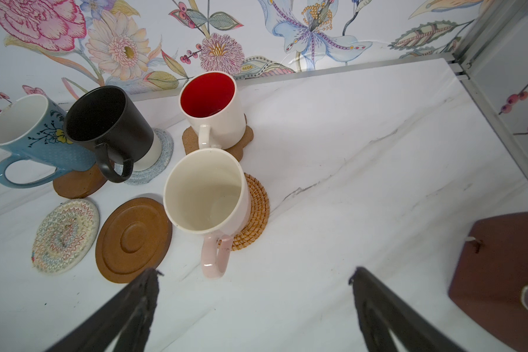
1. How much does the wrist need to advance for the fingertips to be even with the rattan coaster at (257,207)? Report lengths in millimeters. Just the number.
164
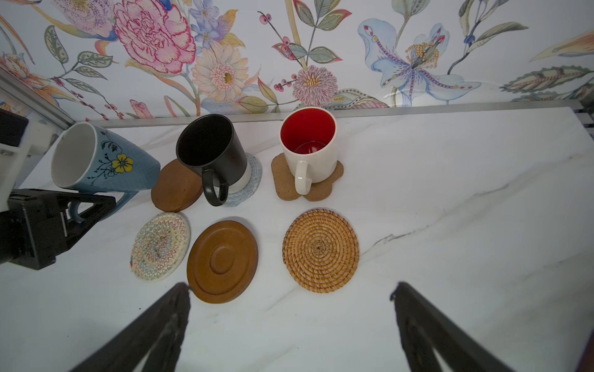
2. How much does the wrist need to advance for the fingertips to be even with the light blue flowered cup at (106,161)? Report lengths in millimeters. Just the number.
174
